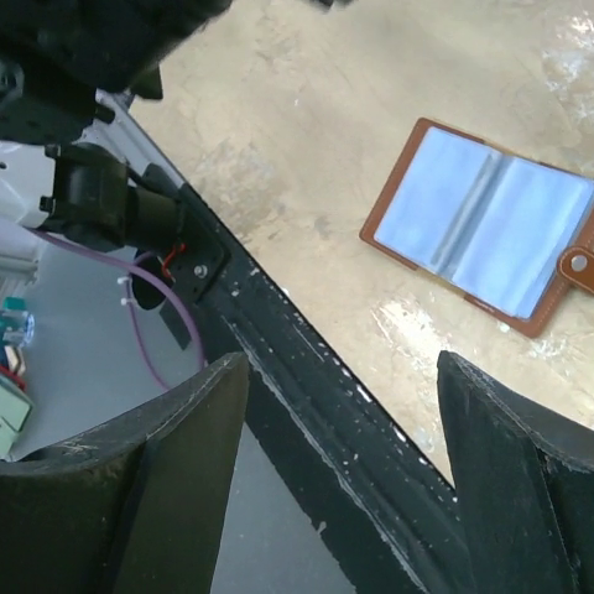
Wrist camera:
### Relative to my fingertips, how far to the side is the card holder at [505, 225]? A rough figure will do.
0.11 m to the right

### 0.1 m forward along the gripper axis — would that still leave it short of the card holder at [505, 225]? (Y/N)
Y

